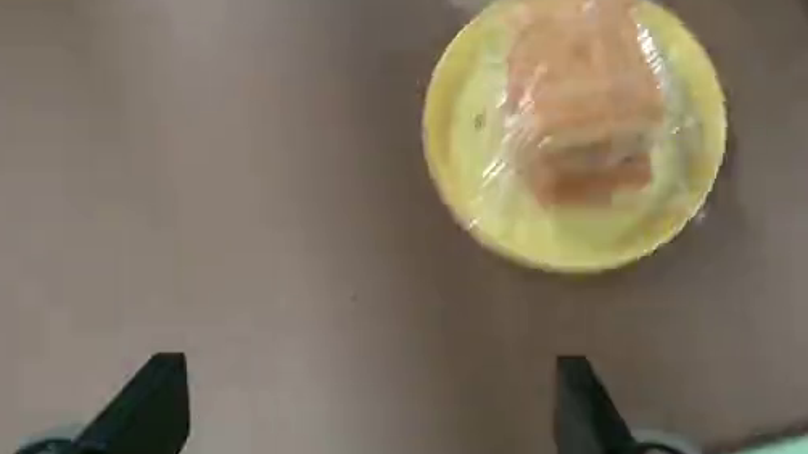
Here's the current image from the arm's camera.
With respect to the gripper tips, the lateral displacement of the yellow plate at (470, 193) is 4 centimeters to the right.
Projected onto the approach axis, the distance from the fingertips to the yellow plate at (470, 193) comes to 25 centimeters.
